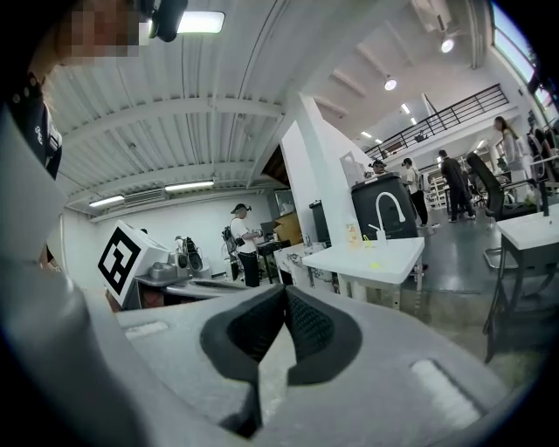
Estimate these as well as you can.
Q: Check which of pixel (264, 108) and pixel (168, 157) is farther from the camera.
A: Pixel (168, 157)
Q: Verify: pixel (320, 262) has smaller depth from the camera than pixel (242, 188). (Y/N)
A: Y
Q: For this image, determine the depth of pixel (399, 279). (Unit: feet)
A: 1.3 ft
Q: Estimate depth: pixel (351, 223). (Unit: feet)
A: 3.1 ft
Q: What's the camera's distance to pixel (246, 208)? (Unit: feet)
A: 7.7 ft
